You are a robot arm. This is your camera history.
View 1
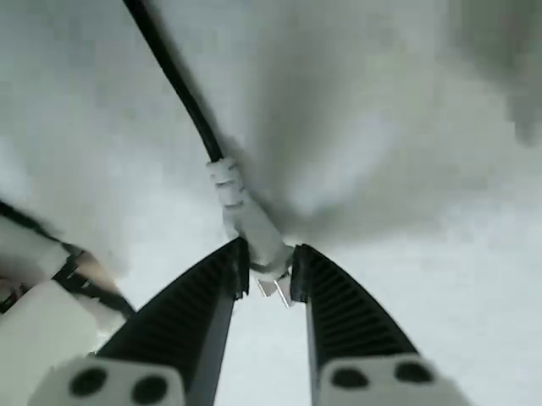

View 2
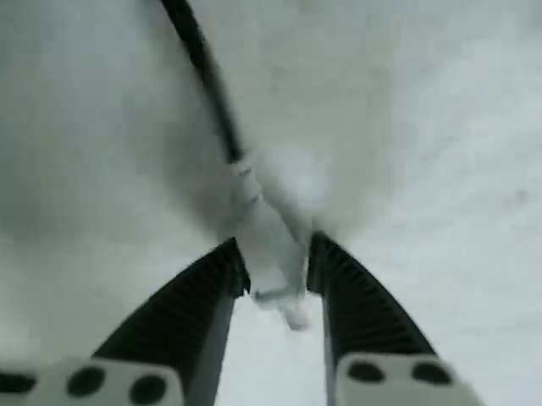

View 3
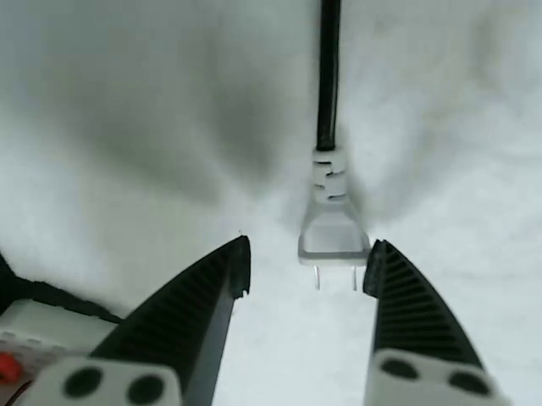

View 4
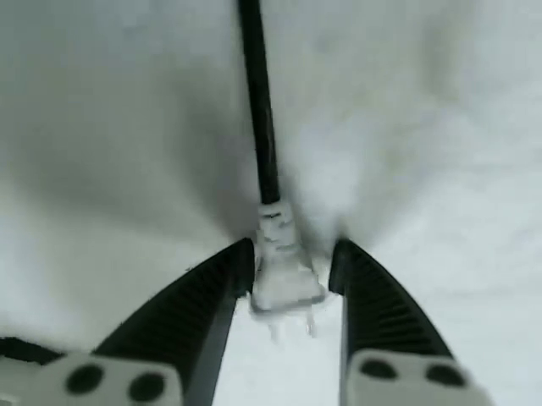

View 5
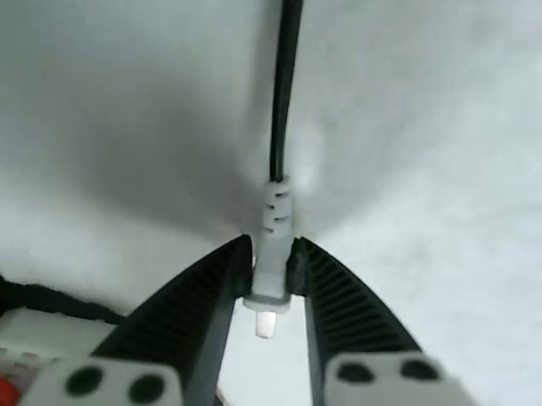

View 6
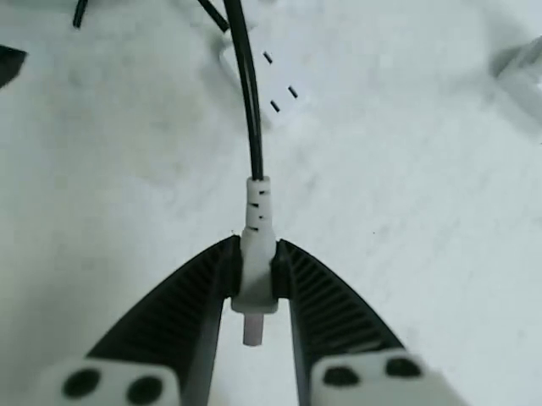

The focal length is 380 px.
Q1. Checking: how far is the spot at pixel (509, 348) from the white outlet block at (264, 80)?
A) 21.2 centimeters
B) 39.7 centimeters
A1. A

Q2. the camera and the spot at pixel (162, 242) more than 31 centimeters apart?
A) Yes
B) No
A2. B

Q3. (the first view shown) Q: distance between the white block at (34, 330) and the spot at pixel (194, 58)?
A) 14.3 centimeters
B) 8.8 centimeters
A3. A

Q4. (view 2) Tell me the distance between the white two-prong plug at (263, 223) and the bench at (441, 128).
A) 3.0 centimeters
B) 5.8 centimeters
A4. B

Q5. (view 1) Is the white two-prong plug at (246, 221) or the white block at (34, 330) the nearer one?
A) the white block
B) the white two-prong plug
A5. B

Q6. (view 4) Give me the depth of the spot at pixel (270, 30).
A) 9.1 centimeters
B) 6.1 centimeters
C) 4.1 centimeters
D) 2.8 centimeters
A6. A

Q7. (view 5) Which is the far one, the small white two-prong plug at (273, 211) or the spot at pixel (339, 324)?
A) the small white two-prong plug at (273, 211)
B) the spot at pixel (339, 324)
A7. A

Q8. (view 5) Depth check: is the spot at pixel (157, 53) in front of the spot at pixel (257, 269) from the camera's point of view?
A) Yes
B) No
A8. A

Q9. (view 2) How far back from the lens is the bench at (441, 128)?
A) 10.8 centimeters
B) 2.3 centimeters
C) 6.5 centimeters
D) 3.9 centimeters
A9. A

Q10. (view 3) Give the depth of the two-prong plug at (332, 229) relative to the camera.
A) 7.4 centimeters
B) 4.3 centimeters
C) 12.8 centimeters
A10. C

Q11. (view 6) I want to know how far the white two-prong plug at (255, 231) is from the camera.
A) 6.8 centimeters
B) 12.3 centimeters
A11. B

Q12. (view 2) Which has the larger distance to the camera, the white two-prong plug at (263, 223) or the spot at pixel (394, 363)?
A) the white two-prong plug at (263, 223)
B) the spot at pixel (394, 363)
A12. A

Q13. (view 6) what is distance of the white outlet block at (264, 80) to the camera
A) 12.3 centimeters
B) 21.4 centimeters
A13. B

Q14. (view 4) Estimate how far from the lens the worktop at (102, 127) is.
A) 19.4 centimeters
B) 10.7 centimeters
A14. B

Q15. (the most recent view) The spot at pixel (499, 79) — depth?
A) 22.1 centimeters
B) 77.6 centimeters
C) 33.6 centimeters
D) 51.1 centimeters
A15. A

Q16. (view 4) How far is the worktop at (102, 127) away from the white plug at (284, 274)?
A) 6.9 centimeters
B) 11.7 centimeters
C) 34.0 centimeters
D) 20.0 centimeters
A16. A

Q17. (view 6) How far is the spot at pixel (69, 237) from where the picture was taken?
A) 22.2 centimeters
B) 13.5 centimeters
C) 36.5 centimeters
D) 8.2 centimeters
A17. A

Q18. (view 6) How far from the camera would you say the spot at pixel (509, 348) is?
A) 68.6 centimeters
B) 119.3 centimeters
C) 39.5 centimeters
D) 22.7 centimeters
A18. D

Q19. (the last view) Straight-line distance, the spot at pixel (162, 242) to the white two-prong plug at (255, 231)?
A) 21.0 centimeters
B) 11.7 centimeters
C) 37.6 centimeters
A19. B

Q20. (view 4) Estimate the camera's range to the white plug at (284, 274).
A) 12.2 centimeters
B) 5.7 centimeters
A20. A

